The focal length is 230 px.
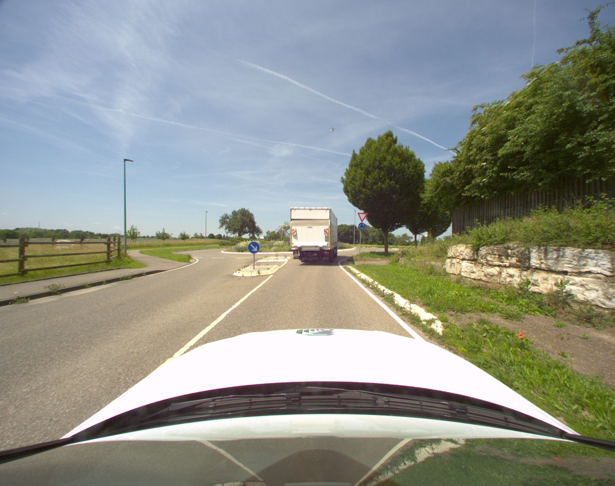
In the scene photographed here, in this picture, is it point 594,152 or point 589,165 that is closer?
point 594,152

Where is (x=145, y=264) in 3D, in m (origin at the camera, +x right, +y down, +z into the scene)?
(-11.31, 1.50, 15.68)

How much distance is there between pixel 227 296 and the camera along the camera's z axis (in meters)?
6.50

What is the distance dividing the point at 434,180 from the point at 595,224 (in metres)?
6.34

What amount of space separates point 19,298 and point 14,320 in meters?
2.18

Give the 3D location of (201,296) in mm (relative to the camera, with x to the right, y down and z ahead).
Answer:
(-3147, 1550, 6553)

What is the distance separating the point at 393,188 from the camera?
17.5m

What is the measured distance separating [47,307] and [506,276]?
37.0 feet

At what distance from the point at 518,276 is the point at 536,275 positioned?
43 centimetres

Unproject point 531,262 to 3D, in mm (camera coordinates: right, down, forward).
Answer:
(4875, 453, 5100)

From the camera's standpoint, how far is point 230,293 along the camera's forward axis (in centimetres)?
681

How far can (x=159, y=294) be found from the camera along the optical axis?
23.0ft

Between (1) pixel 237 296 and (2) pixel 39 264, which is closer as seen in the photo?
(1) pixel 237 296

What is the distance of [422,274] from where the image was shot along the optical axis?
899cm

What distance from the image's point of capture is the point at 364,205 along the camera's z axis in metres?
18.8

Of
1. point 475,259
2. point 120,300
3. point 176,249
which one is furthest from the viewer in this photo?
point 176,249

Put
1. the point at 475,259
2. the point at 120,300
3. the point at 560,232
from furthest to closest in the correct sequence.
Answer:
the point at 475,259 → the point at 120,300 → the point at 560,232

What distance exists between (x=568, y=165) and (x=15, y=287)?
611 inches

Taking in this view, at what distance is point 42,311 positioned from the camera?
5.25 m

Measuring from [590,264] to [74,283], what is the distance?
1373 centimetres

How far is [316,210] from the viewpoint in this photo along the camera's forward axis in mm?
14136

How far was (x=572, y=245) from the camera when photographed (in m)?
4.34

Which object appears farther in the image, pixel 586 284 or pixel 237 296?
pixel 237 296
